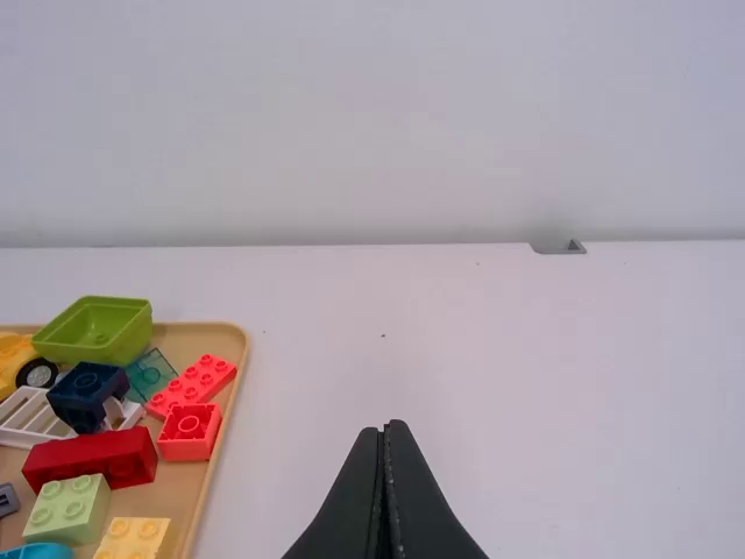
**Question:** I'm the arm. In my wrist camera, how far is the tan tray at column 177, row 494 above or below where I'm pointing in mm?
**Answer:** 169 down

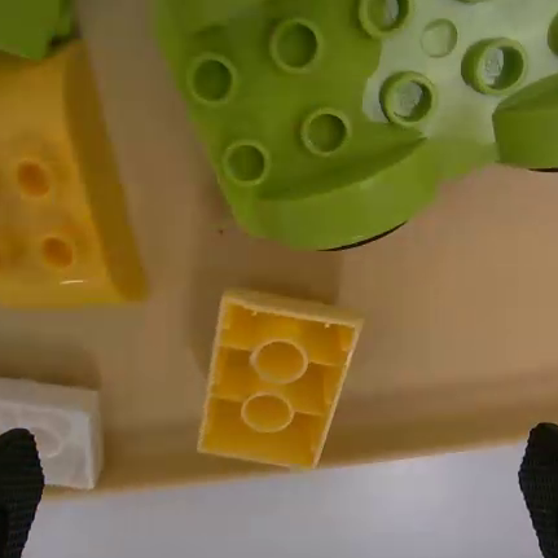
**Question:** I'm the arm. In my wrist camera, how far is the yellow block at column 12, row 130 above or below where I'm pointing in mm?
**Answer:** 54 up

